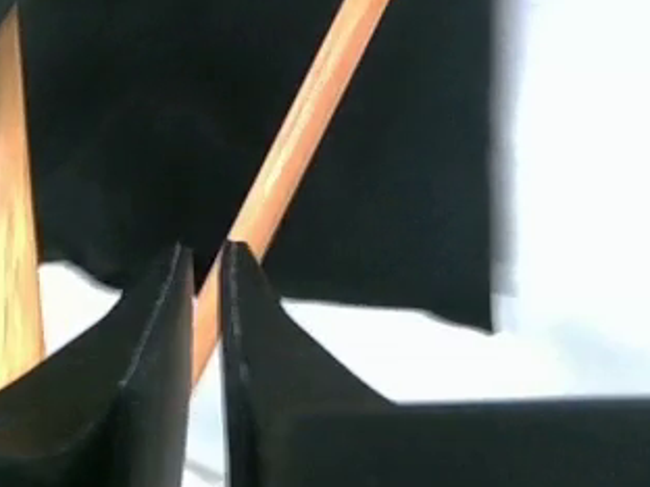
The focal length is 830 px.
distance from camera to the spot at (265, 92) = 28.3 cm
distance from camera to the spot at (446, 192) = 28.5 cm
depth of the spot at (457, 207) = 28.5 cm
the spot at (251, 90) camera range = 28.6 cm
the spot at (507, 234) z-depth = 28.9 cm
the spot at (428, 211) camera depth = 28.9 cm
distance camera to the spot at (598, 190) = 26.8 cm
